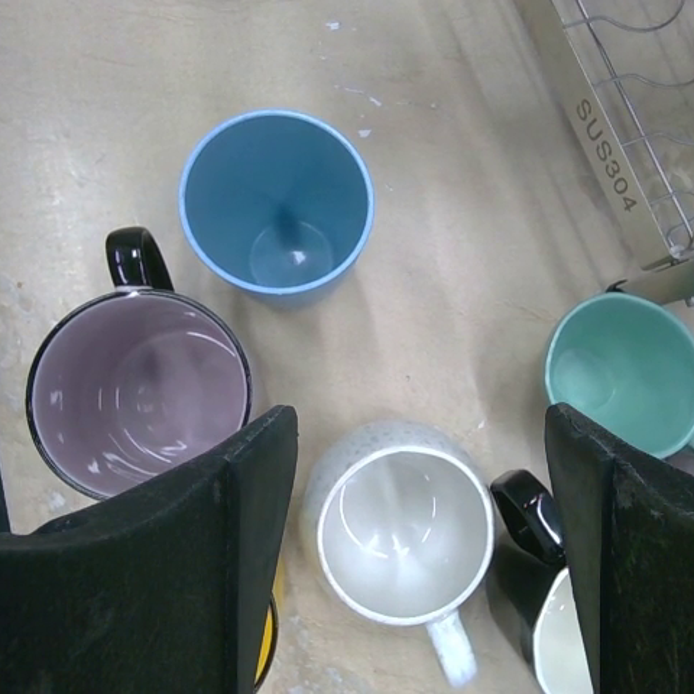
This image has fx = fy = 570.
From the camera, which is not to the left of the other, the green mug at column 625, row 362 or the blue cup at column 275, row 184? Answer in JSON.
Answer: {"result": "the green mug"}
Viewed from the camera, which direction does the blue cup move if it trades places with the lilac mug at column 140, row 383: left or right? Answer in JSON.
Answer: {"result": "left"}
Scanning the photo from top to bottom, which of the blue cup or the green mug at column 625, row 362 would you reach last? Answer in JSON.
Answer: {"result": "the green mug"}
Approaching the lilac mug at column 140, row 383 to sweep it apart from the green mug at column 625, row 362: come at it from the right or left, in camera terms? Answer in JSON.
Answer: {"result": "right"}
